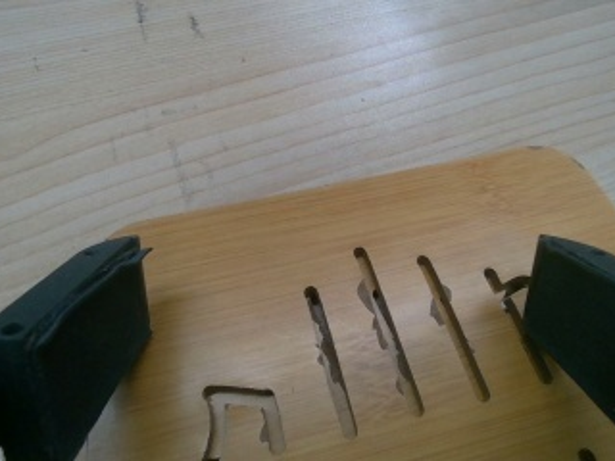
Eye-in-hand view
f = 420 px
What is the true 3D distance from point x=510, y=73 to point x=185, y=223?
[A] 0.40 m [B] 0.08 m [C] 0.13 m [D] 0.23 m
[C] 0.13 m
Give me the range from the camera to point x=394, y=171.
[A] 0.29 m [B] 0.06 m [C] 0.14 m
[C] 0.14 m
Distance of point x=510, y=73 from the lens?
[A] 0.16 m [B] 0.11 m
[A] 0.16 m
Which has the lower depth value, point x=590, y=33 or point x=185, y=223?
[A] point x=185, y=223 [B] point x=590, y=33
[A] point x=185, y=223
